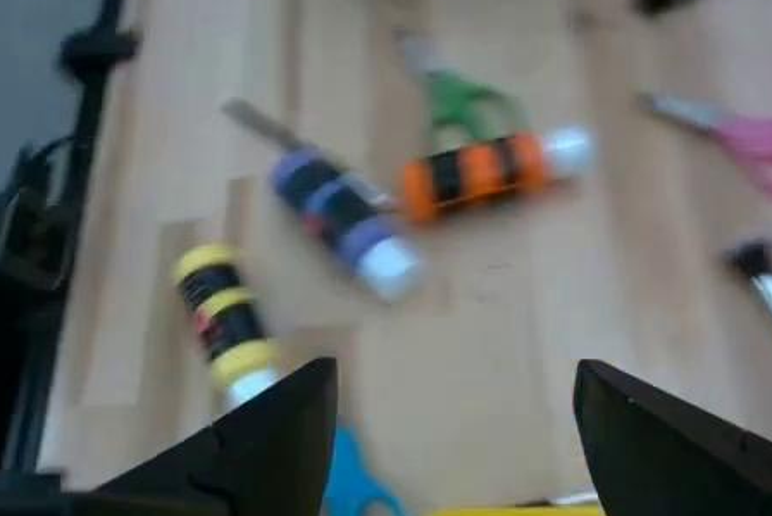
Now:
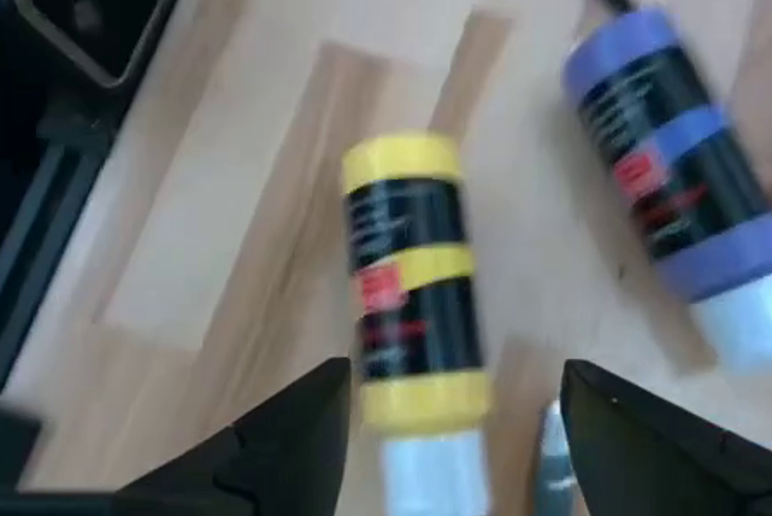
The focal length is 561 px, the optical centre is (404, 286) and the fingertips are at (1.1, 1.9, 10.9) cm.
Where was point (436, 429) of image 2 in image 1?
[246, 371]
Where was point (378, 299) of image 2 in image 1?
[204, 324]
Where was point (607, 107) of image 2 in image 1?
[292, 197]
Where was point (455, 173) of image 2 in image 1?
[229, 258]
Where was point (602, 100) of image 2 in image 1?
[292, 194]
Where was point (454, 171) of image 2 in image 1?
[227, 258]
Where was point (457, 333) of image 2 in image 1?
[244, 325]
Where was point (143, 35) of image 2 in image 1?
[64, 259]
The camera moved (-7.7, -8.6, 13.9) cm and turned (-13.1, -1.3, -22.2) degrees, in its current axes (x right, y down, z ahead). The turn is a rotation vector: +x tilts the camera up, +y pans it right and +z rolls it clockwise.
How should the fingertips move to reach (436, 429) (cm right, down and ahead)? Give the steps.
Same point in image 1: (246, 371)
Lens distortion: small
With the camera's turn undone = (246, 371) rotated by (13.1, 1.3, 22.2) degrees = (263, 182)
Parallax in y = 182 - 429 = -247 px
Pixels from centre = 182 - 286 = -104 px
Depth = (focal length · move down - pixels from centre · move ahead) / parallax = (561 · (-8.6) - (-104) · 13.9) / (-247) = (-4824.6 - (-1445.6)) / (-247) = -3379 / (-247) = 13.7 cm
Right of the camera = (x - centre x) · depth / focal length = (436 - 404) · 13.7 / 561 = 0.8 cm
Down from the camera = (y - centre y) · depth / focal length = (429 - 286) · 13.7 / 561 = 3.5 cm
Offset = (right, down, depth) - fingertips = (0.8, 3.5, 13.7) - (1.1, 1.9, 10.9) = (-0.3, 1.6, 2.8) cm
Is that point where the fingertips would close? no
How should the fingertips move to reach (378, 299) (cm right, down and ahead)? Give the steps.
Same point in image 1: (204, 324)
Lens distortion: small
With the camera's turn undone = (204, 324) rotated by (13.1, 1.3, 22.2) degrees = (238, 120)
Parallax in y = 120 - 299 = -179 px
Pixels from centre = 120 - 286 = -166 px
Depth = (focal length · move down - pixels from centre · move ahead) / parallax = (561 · (-8.6) - (-166) · 13.9) / (-179) = (-4824.6 - (-2307.4)) / (-179) = -2517.2 / (-179) = 14.1 cm
Right of the camera = (x - centre x) · depth / focal length = (378 - 404) · 14.1 / 561 = -0.7 cm
Down from the camera = (y - centre y) · depth / focal length = (299 - 286) · 14.1 / 561 = 0.3 cm
Offset = (right, down, depth) - fingertips = (-0.7, 0.3, 14.1) - (1.1, 1.9, 10.9) = (-1.8, -1.6, 3.2) cm
Is that point where the fingertips would close? no
